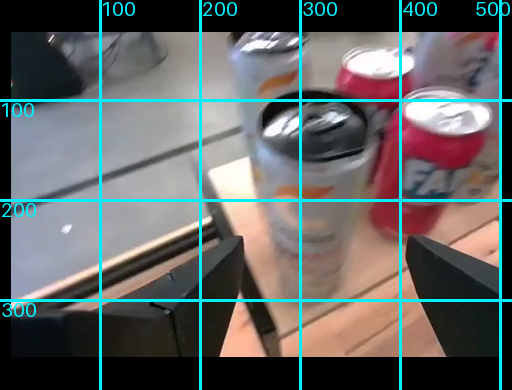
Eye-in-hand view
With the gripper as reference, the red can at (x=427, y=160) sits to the right.
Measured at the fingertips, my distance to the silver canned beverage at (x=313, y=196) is 41 mm.
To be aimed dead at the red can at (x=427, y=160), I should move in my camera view up.
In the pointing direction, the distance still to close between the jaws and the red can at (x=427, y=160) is 93 mm.
